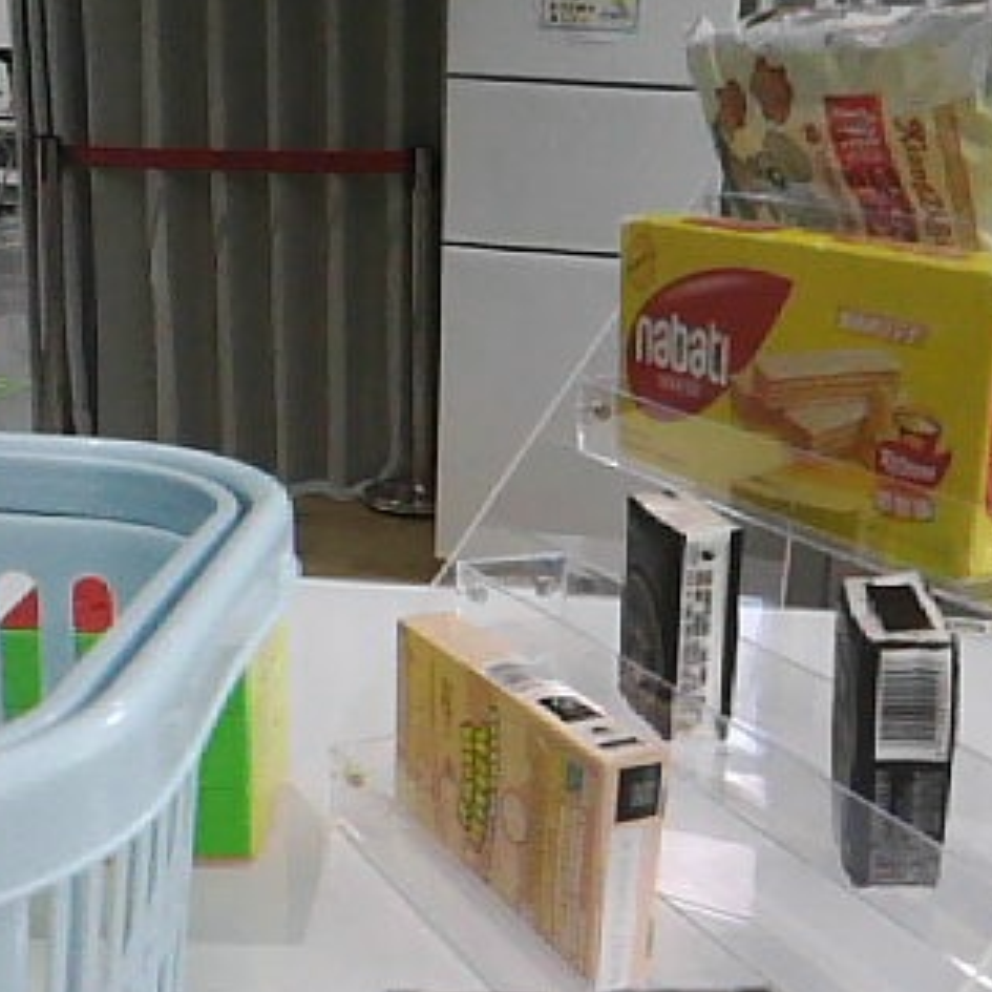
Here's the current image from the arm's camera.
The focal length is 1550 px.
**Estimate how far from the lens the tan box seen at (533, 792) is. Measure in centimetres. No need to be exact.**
The depth is 51 cm.

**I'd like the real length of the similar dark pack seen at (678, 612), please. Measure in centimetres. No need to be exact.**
It comes to about 8 cm.

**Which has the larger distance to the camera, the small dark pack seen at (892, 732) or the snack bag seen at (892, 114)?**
The farther one is the snack bag.

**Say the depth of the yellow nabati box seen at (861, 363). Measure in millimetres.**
Maybe 482 mm.

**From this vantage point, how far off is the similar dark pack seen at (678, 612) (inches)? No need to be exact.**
Approximately 20 in.

